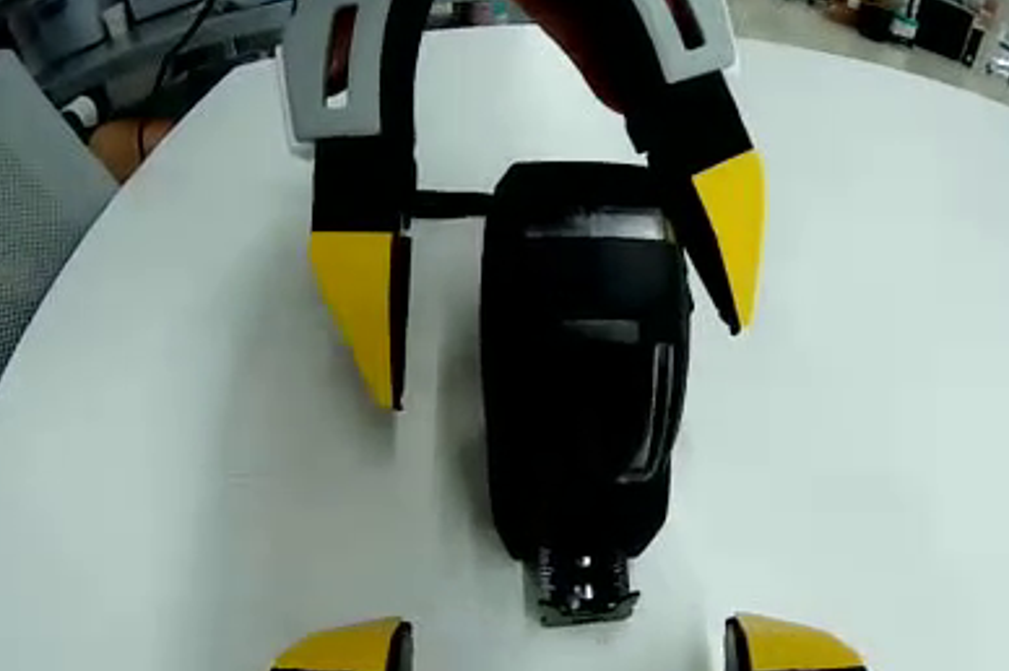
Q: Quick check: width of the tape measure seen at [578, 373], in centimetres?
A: about 4.3 centimetres
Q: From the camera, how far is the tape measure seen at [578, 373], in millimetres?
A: about 106 millimetres
